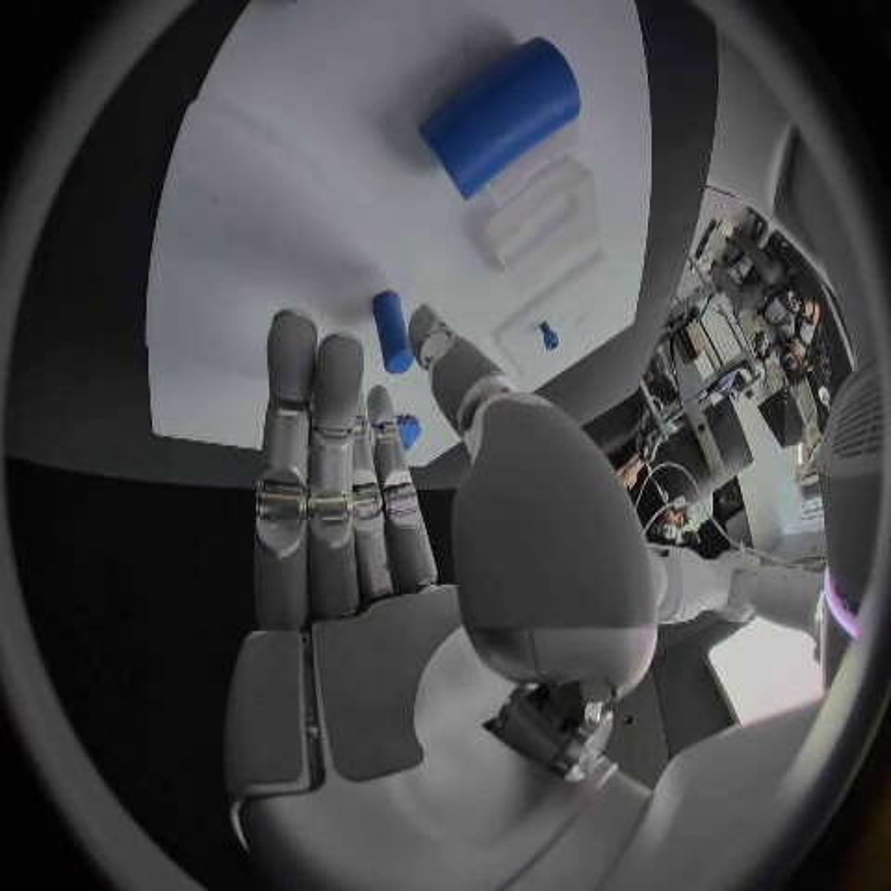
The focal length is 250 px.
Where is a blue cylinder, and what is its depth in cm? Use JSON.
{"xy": [398, 353], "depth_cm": 12.0}
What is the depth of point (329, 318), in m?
0.14
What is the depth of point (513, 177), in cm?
9.3
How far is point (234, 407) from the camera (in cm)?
16.3
